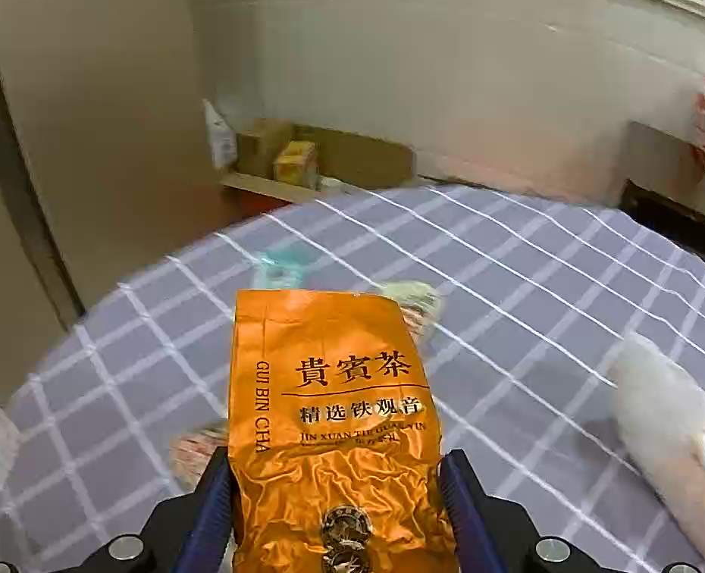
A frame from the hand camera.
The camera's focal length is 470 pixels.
1. Depth estimate for the spot at column 105, row 198, please.
80.4 cm
2. Of the two, the spot at column 314, row 181 and the spot at column 596, row 61, which is closest to the camera?
the spot at column 596, row 61
3. How far apart, point to point, are the spot at column 55, row 469 and the spot at column 653, row 164?
83.7 cm
4. For this image, determine the depth of the spot at column 368, row 544.
9.2 cm
5. What's nearer the camera in this picture, the spot at column 653, row 164 or the spot at column 55, row 469?
the spot at column 55, row 469
6. how far away is the spot at column 393, row 176 from the camera in this shot
125.9 cm
7. So how far is the spot at column 393, row 176 from the spot at column 105, row 198?
74.7 cm
